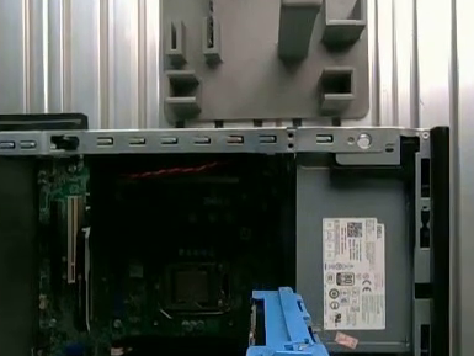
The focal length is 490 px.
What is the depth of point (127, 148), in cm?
32.7
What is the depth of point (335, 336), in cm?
33.8
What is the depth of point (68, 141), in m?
0.326
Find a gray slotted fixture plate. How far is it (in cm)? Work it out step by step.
Pixel: (245, 86)
Opposite edges: (163, 16), (365, 14)
Span in pixels = √((365 − 163)² + (16 − 14)²) = 202 px
Actual span ≈ 20.1 cm
Depth = focal length × actual span / span in pixels = 490 × 20.1 / 202 = 48.8 cm
